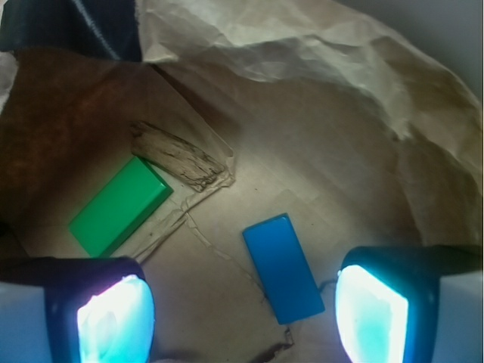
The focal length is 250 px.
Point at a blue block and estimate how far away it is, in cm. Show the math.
Pixel: (293, 294)
Opposite edges: (264, 221), (302, 318)
Apparent size = sqrt((302 - 264)^2 + (318 - 221)^2) = 104 px
Actual size: about 6.3 cm
Depth = focal length * actual size / apparent size = 250 * 6.3 / 104 = 15.1 cm
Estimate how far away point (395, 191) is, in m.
0.14
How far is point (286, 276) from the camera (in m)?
0.15
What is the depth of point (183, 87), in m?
0.16
